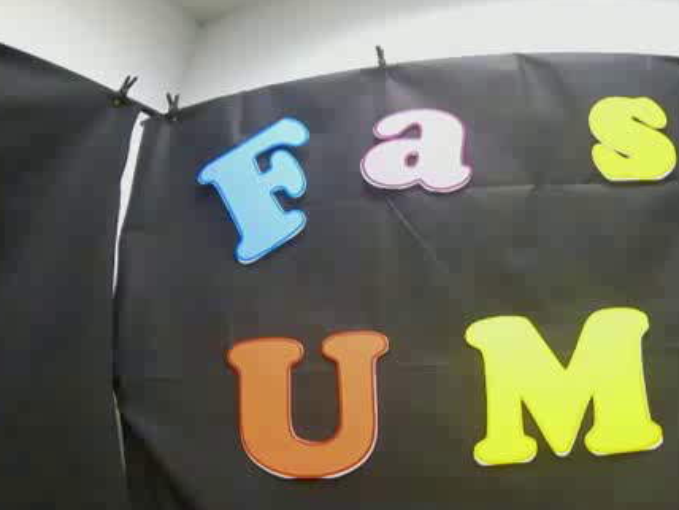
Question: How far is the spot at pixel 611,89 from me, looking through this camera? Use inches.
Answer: approx. 39.1 in

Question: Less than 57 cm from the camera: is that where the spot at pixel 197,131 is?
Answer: no

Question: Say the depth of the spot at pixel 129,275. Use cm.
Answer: approx. 110.5 cm

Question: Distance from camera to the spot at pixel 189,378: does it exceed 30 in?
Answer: yes

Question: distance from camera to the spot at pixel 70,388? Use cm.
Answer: approx. 87.3 cm

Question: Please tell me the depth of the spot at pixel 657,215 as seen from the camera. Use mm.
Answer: approx. 852 mm

